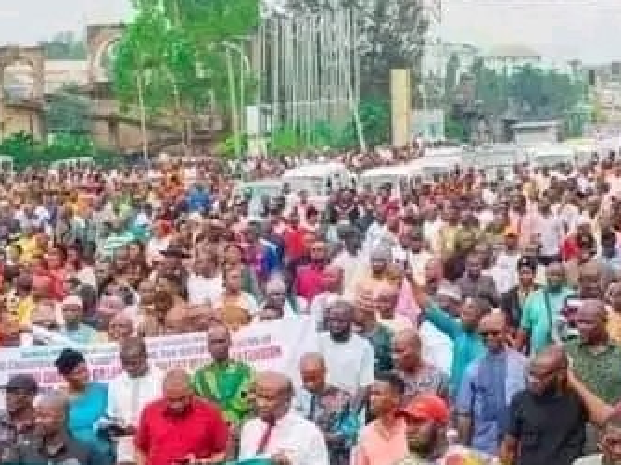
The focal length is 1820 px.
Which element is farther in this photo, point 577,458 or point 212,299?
point 212,299

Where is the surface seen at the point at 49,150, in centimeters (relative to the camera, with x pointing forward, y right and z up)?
(7645, -1094, 341)

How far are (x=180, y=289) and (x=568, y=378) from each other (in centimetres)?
737

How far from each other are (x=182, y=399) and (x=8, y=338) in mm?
3909

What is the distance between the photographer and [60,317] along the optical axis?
1332 cm

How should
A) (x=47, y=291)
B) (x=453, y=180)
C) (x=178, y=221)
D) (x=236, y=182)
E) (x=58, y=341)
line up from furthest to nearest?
(x=236, y=182), (x=453, y=180), (x=178, y=221), (x=47, y=291), (x=58, y=341)

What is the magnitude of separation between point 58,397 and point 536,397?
7.51ft

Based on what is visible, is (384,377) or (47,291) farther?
(47,291)

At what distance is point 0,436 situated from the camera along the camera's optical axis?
947 centimetres

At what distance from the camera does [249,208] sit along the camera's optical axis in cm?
3110

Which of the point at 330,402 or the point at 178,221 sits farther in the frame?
the point at 178,221

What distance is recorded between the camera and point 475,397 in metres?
9.71

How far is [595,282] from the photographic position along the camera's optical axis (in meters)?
12.7

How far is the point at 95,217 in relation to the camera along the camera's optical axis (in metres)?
30.5

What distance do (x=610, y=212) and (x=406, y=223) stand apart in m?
2.34

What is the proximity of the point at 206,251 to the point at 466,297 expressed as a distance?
4.43 meters

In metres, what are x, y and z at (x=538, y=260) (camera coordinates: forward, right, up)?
(19.58, 2.46, -0.30)

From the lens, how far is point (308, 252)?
749 inches

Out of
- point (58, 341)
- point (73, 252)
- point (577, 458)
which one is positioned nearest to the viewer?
point (577, 458)

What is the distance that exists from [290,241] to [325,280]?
4.60 meters

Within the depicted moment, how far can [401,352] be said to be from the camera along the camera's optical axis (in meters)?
9.71

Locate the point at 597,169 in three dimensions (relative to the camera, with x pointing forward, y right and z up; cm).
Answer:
(4165, 660, 145)

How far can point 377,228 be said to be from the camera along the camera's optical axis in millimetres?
21705
